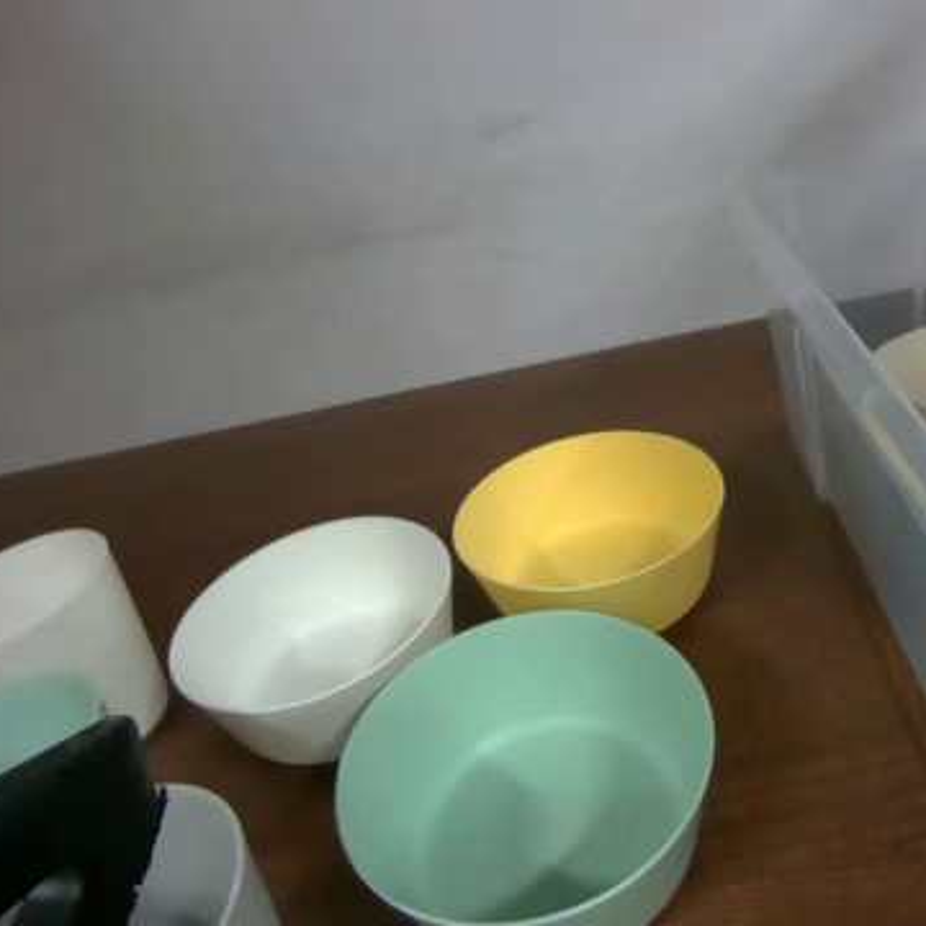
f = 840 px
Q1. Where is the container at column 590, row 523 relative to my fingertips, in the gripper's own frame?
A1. right 1.5 centimetres, down 14.2 centimetres, forward 29.9 centimetres

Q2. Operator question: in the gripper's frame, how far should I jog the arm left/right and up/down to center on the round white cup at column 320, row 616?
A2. left 11.3 centimetres, down 16.5 centimetres

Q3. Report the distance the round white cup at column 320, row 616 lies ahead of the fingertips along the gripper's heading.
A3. 25.0 centimetres

